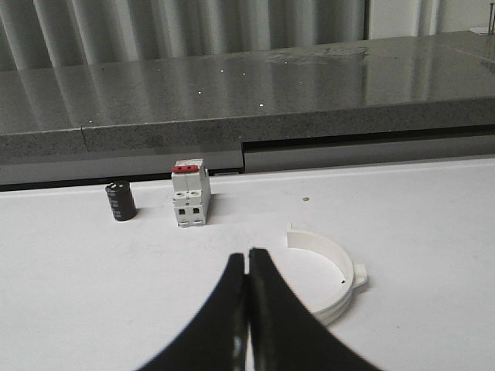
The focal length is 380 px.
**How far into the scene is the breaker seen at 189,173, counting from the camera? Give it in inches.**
18.2 inches

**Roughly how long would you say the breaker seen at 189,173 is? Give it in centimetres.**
8.3 centimetres

